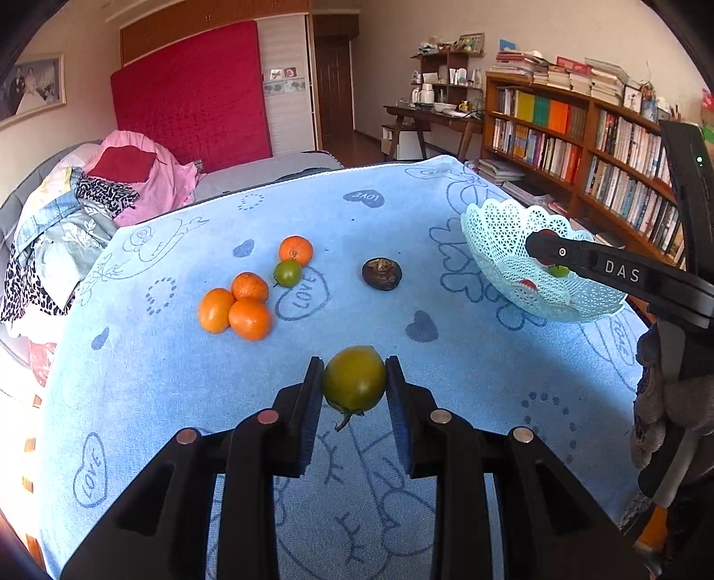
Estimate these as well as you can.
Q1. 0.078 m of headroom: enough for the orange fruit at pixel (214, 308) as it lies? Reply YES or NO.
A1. YES

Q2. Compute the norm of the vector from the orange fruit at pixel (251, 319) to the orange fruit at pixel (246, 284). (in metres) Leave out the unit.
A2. 0.042

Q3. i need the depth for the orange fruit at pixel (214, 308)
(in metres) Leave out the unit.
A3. 0.233

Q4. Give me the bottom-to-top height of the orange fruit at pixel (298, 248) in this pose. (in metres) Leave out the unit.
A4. 0.031

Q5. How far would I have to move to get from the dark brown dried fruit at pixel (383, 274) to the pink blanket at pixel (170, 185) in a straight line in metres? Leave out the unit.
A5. 1.710

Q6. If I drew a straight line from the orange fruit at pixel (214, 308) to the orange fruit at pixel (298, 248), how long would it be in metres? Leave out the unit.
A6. 0.114

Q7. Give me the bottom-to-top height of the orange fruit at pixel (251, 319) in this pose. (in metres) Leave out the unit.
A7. 0.031

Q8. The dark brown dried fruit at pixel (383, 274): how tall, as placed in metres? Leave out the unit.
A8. 0.023

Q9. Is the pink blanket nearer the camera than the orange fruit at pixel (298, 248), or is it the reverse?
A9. orange fruit

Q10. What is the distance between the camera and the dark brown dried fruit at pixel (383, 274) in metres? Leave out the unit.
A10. 0.278

